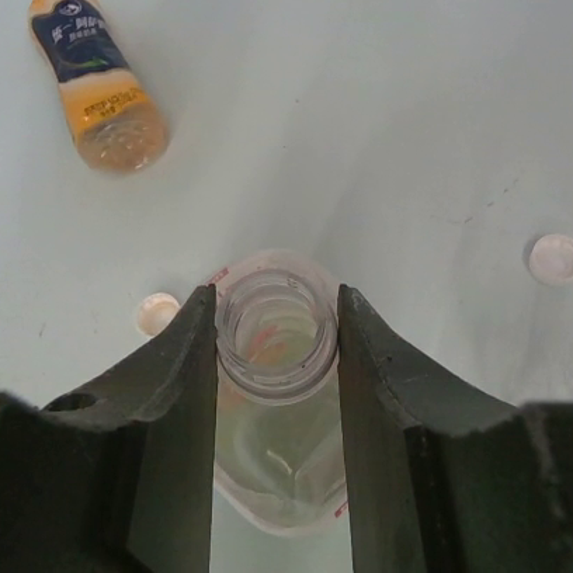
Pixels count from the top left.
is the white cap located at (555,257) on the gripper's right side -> Yes
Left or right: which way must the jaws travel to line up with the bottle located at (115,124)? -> Left
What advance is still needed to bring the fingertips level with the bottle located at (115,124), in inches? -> 8.8 in
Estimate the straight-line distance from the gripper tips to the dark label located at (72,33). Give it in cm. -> 37.1 cm
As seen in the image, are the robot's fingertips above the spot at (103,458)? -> Yes
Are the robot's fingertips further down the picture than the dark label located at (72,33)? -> Yes
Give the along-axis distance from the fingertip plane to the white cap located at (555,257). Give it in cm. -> 12.9 cm
